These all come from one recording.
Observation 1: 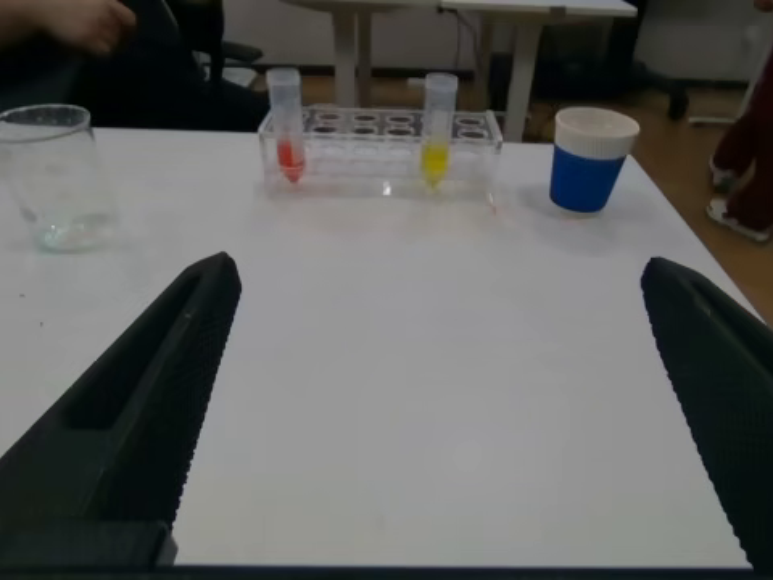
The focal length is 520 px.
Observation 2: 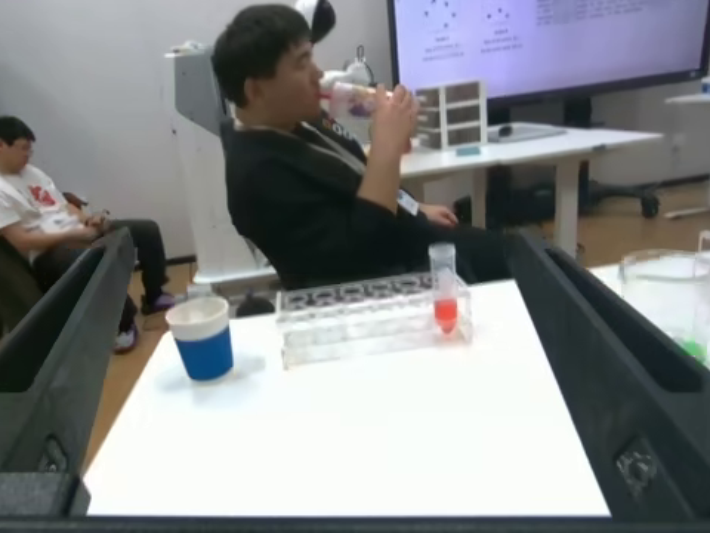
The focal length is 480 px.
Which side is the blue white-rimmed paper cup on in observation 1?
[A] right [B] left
[A] right
